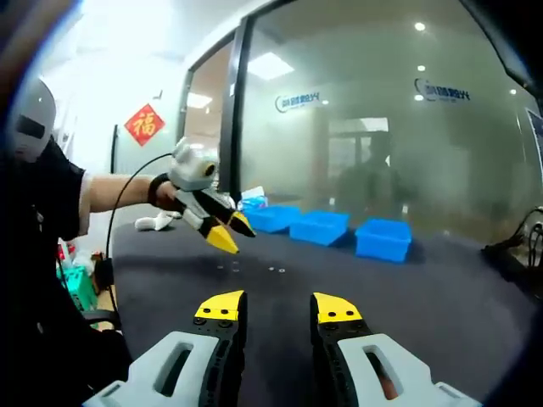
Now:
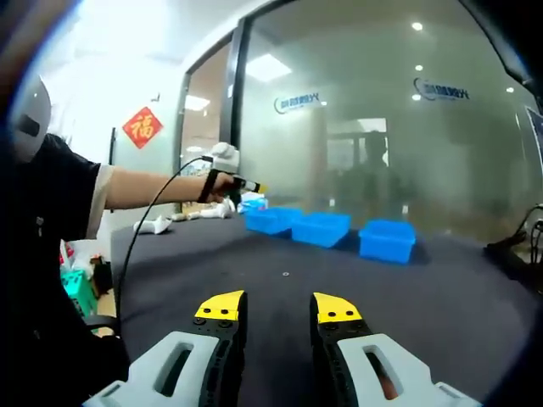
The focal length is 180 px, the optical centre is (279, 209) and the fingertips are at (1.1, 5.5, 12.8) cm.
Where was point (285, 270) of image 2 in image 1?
[282, 267]
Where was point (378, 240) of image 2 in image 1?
[376, 239]
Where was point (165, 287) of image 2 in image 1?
[164, 286]
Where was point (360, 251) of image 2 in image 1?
[356, 250]
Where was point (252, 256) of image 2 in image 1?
[250, 253]
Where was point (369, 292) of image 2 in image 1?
[368, 291]
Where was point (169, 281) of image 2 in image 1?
[168, 277]
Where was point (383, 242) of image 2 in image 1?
[381, 241]
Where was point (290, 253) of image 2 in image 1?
[289, 252]
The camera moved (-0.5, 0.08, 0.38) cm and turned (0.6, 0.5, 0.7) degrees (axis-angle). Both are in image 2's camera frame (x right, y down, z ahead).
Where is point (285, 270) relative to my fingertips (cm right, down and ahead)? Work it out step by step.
In image 1: (282, 267)
Lens distortion: small
With the camera's turn undone = (282, 267) rotated by (-0.6, -0.5, -0.7) degrees = (281, 269)
Parallax in x = 281 - 285 = -4 px, too small to triangulate
Depth by eye ≈ 29.6 cm
Right of the camera ≈ 1.0 cm
Down from the camera ≈ 10.6 cm
Offset = (right, down, depth) - fingertips = (1.0, 10.6, 29.6) - (1.1, 5.5, 12.8) = (-0.1, 5.1, 16.8) cm
Is that point where the fingertips would close? no
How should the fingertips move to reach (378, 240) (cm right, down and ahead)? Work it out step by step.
In image 1: (376, 239)
Lens distortion: too large to triangulate
Depth by eye ≈ 31.0 cm
Right of the camera ≈ 19.3 cm
Down from the camera ≈ 6.1 cm
Offset = (right, down, depth) - fingertips = (19.3, 6.1, 31.0) - (1.1, 5.5, 12.8) = (18.2, 0.6, 18.2) cm
Is that point where the fingertips would close? no
